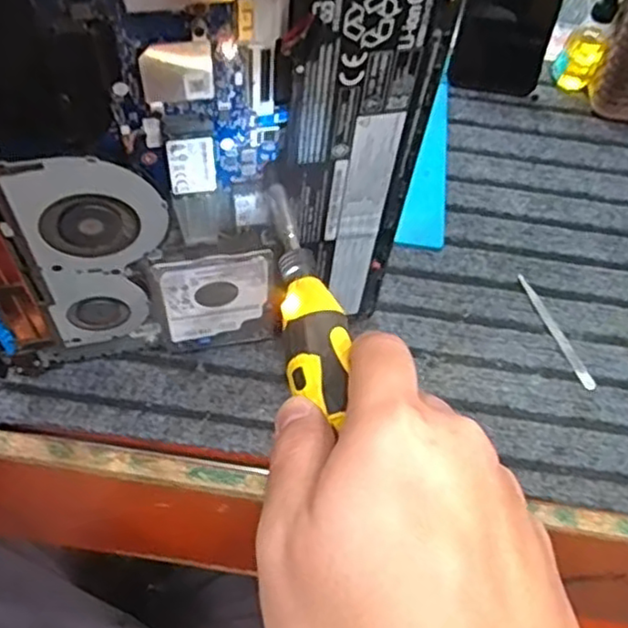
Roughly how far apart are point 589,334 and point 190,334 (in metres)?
0.28

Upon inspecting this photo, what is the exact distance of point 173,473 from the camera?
410mm

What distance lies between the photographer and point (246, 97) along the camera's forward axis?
290 mm

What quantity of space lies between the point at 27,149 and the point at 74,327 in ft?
0.45

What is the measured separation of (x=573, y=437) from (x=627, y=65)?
0.34 m

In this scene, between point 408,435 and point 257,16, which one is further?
point 257,16

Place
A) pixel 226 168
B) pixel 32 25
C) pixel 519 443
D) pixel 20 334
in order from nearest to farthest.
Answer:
pixel 32 25, pixel 226 168, pixel 20 334, pixel 519 443

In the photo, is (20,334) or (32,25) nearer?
(32,25)

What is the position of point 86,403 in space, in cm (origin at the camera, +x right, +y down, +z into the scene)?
(-14.7, 5.8, 42.8)

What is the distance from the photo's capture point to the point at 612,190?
57.2 cm

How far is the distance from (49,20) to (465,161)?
0.41 metres

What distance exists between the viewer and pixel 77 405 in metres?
0.43

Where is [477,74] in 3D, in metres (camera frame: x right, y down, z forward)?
(0.150, -0.219, 0.631)

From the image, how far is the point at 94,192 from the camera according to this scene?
0.31 m

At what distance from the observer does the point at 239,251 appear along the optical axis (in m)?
0.37

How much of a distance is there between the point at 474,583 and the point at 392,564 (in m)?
0.02

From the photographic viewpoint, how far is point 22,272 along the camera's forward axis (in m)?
0.34

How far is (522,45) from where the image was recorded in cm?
61.0

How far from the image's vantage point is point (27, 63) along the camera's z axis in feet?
0.82

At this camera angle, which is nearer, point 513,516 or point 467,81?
point 513,516

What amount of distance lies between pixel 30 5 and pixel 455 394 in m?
0.33

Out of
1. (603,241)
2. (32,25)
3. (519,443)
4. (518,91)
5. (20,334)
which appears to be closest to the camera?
(32,25)

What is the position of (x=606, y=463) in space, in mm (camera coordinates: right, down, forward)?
(188, 96, 429)
